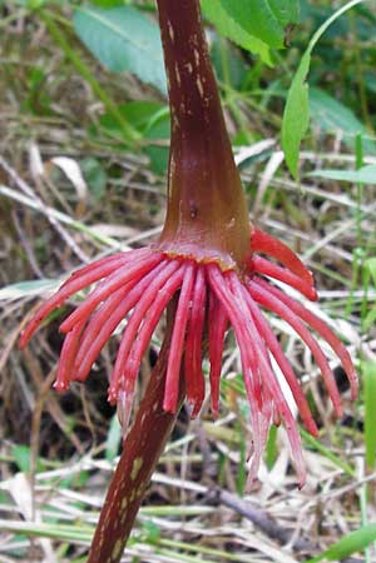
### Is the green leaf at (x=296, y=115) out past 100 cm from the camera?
no

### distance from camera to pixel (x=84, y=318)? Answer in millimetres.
Its depth is about 591 mm.

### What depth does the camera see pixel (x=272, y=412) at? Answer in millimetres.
Approximately 574 mm.

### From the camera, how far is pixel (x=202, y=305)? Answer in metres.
I'd estimate 0.576 m.

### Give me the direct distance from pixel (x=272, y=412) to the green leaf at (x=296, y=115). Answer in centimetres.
Looks like 14.6 cm.

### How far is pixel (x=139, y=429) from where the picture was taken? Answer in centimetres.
Its depth is about 63.4 cm.

